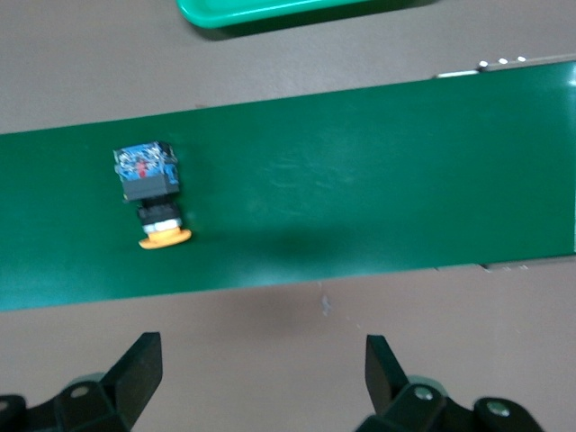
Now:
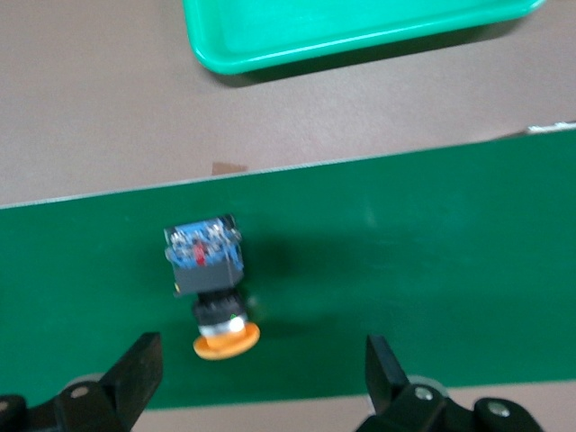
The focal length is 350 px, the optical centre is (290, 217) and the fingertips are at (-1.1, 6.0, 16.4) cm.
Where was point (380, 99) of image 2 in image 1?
[334, 53]
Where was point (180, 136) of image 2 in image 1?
[167, 81]
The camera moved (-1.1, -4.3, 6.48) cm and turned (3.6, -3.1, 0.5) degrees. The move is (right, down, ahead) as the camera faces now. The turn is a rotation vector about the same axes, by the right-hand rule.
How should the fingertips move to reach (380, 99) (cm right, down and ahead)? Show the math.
Match in image 1: (334, 53)
Lens distortion: small
Without the rotation = (334, 53) rotated by (-3.6, 3.1, -0.5) degrees = (351, 77)
Shift in x = 351 - 380 = -29 px
Pixels from centre = 351 - 290 = 61 px
Depth = (focal length · move right - pixels from centre · move ahead) / shift = (350 · (-1.1) - 61 · 6.48) / (-29) = (-385 - 395.28) / (-29) = -780.28 / (-29) = 26.9 cm
Right of the camera ≈ 7.0 cm
Down from the camera ≈ -9.2 cm
From the fingertips = (right, down, depth) - fingertips = (7.0, -9.2, 26.9) - (-1.1, 6.0, 16.4) = (8.1, -15.2, 10.5) cm
If I closed now, would that point be between the fingertips? no
